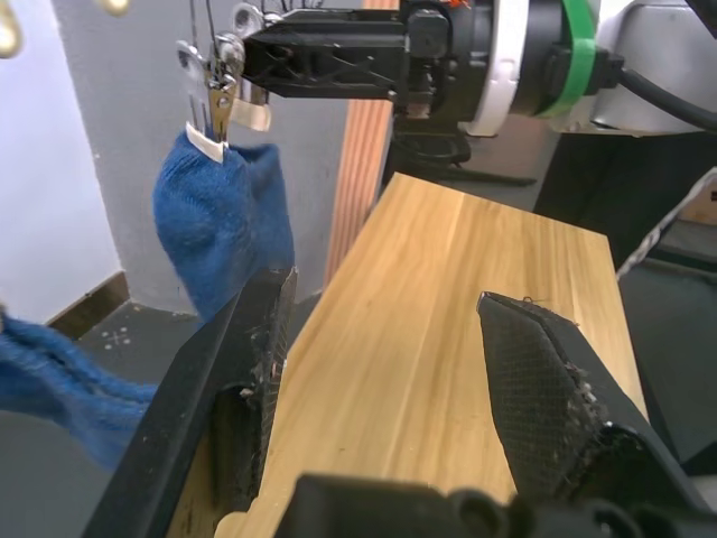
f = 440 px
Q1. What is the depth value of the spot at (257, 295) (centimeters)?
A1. 7.9 cm

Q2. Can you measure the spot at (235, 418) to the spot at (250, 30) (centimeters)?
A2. 14.0 cm

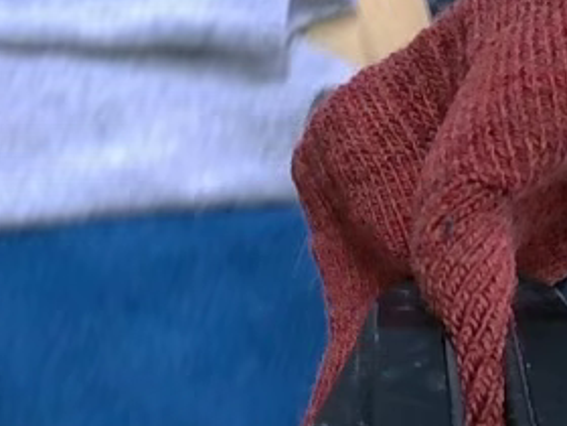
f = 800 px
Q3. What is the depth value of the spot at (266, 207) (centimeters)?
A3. 27.3 cm

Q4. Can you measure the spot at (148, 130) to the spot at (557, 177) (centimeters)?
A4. 22.0 cm

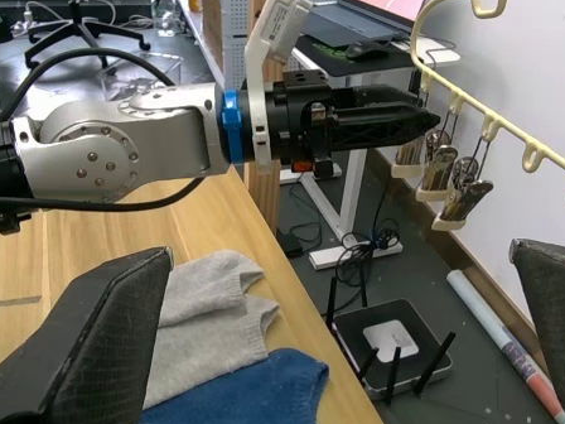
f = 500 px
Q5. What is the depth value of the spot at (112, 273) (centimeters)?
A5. 8.4 cm

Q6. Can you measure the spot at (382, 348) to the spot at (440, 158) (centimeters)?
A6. 104.7 cm

